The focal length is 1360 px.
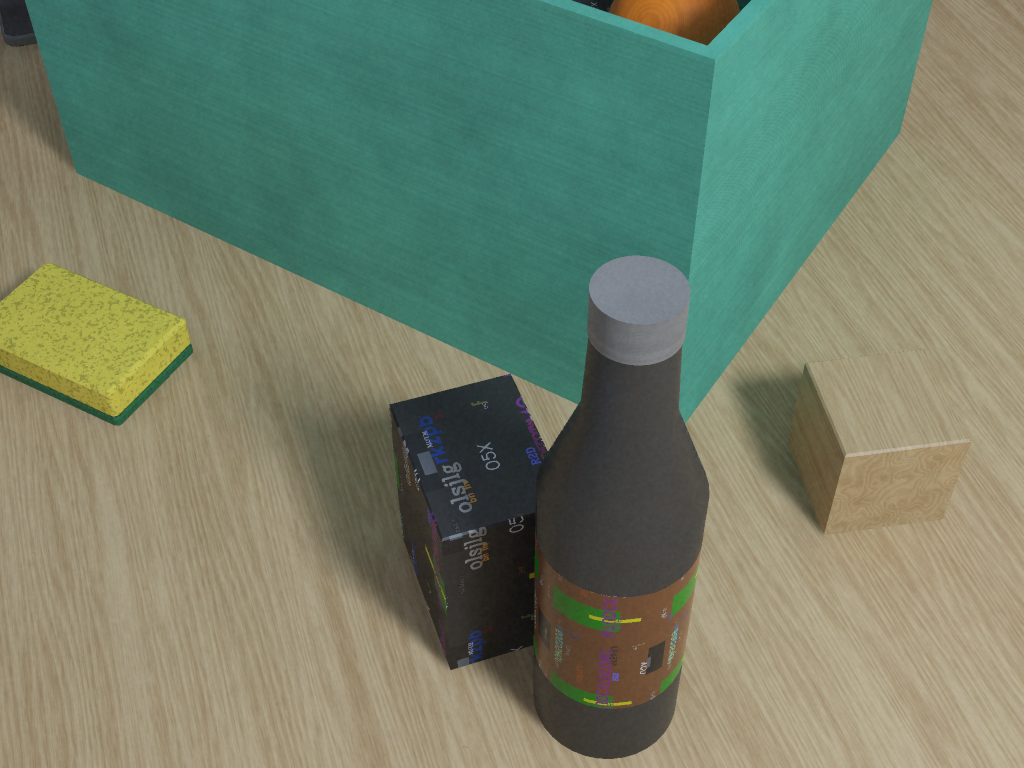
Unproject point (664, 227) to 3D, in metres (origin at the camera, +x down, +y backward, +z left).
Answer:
(-0.066, -0.574, -0.064)

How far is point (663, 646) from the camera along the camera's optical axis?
1.641 ft

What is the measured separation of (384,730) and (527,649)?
71 mm

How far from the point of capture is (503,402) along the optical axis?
0.560 metres

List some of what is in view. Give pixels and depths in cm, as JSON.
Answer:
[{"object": "box", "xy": [471, 513], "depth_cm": 52.1}, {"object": "sponge", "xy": [88, 343], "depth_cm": 68.1}]

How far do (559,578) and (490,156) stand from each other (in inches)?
8.44

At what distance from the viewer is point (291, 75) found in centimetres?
64.6

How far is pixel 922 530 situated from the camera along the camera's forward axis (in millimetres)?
630

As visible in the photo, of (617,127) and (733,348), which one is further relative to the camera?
(733,348)

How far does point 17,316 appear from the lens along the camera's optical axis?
69.4 centimetres

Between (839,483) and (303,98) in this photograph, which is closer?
(839,483)

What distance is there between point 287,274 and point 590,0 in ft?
0.728

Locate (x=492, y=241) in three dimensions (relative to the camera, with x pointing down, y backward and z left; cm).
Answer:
(-6.7, -64.1, 0.9)

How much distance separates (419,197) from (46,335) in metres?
0.203

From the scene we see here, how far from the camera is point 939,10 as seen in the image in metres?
0.932

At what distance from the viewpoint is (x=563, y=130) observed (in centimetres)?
57.1

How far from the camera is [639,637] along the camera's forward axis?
1.600 ft

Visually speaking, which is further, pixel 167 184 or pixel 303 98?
pixel 167 184
